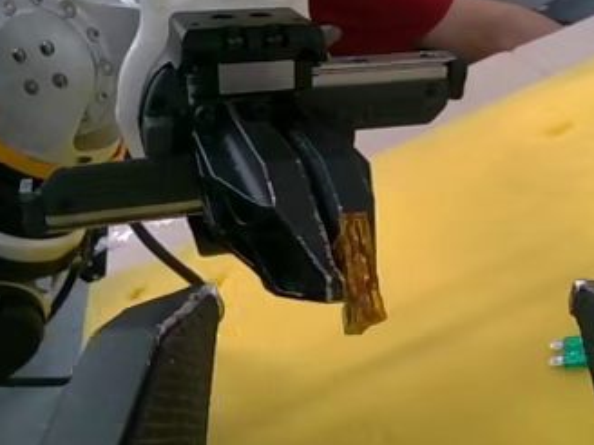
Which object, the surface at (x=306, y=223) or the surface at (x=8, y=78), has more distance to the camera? the surface at (x=8, y=78)
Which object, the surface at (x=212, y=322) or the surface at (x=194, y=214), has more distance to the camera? the surface at (x=194, y=214)
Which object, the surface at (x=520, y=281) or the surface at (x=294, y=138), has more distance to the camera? the surface at (x=520, y=281)
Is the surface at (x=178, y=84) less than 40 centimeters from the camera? yes
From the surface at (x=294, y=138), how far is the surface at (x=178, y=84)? 3.6 centimeters
